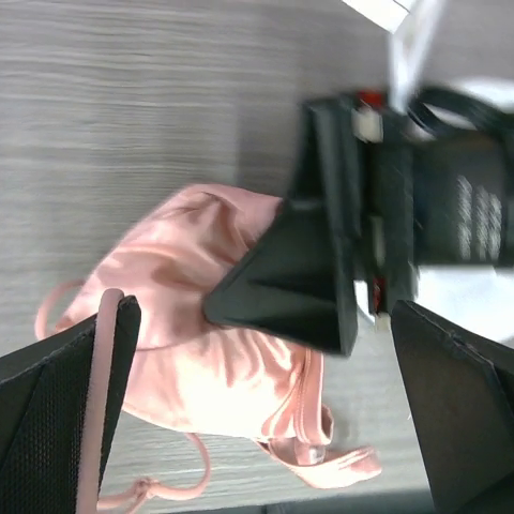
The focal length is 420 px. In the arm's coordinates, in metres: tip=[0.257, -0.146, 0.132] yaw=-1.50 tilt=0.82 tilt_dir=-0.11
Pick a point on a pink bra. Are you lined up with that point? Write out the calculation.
Pink bra: pixel (203, 377)
Going straight down, the gripper lands at: (236, 275)
Error right in the image ≈ -0.022 m
Error up in the image ≈ -0.045 m
Image right, in the arm's axes = (cos(yaw), sin(yaw)) = (cos(-1.50), sin(-1.50)) = (0.071, -0.997)
Image up, in the arm's axes = (-sin(yaw), cos(yaw)) = (0.997, 0.071)
Move = error right × image right + error up × image up = -0.022 × (0.071, -0.997) + (-0.045) × (0.997, 0.071) = (-0.046, 0.019) m
New position = tip + move = (0.257, -0.146) + (-0.046, 0.019) = (0.211, -0.127) m
Distance to move = √((-0.046)² + 0.019²) = 0.050 m
Lined up (within 0.02 m)? 0.050 ≥ 0.02, so no
